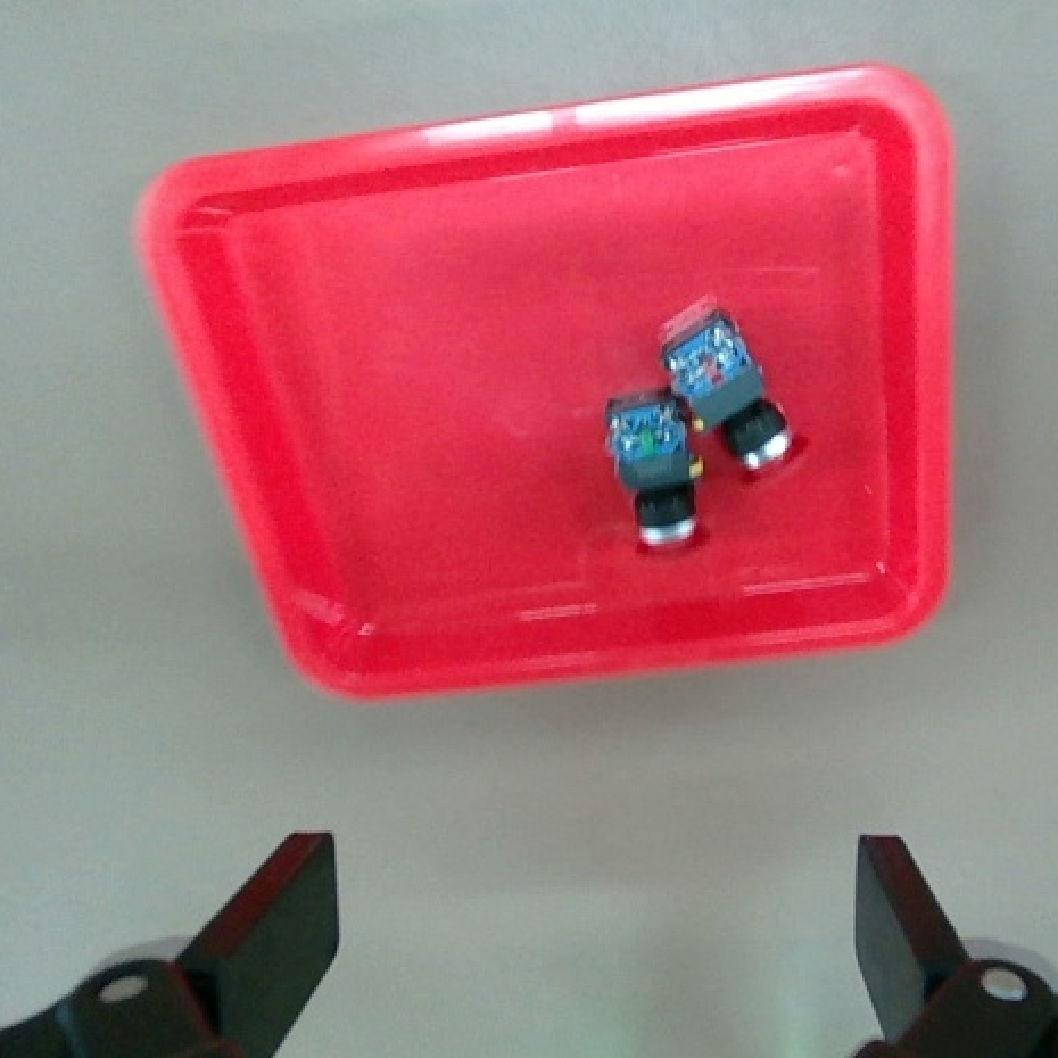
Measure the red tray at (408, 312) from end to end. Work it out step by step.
Physical size ≈ 33.1 cm
Opposite edges: (212, 442), (947, 343)
Size in the image = √((947 − 212)² + (442 − 343)²) = 742 px
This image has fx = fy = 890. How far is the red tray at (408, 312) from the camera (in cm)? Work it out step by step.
Depth = focal length × physical size ÷ size in the image = 890 × 33.1 ÷ 742 = 39.7 cm
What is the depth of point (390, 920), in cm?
56.6
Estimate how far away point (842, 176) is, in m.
0.380
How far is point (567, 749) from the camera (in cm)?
50.9
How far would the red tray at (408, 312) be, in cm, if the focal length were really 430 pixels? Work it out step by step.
Depth = focal length × physical size ÷ size in the image = 430 × 33.1 ÷ 742 = 19.2 cm
